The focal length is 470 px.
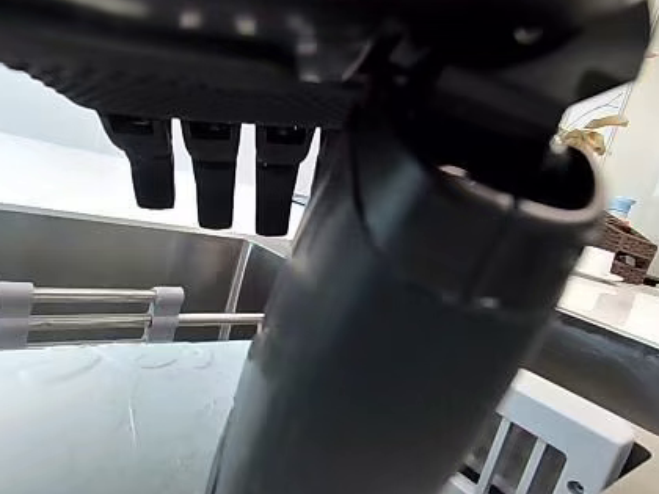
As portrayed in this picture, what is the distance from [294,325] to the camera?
68 mm

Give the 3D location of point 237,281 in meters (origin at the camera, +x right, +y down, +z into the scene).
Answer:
(-0.095, 0.035, 0.481)

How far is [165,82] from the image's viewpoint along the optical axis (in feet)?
0.215

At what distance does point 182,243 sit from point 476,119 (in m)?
0.405

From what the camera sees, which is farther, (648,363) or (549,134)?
(648,363)

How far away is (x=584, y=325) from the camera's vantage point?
553 mm

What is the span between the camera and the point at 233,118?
3.36 inches

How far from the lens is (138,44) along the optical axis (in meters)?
0.055

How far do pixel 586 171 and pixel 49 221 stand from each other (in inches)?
14.82

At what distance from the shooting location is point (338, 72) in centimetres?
6.3

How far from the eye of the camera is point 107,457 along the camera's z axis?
14.1 centimetres

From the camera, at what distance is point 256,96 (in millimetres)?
72

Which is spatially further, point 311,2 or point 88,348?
point 88,348

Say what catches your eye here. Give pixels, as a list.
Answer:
- pale grey cylindrical cup [79, 472]

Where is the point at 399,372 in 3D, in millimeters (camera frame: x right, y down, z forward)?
(9, 16, 64)

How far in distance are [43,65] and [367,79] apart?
0.137ft

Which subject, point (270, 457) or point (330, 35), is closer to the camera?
point (330, 35)

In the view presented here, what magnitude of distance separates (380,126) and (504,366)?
0.035 m
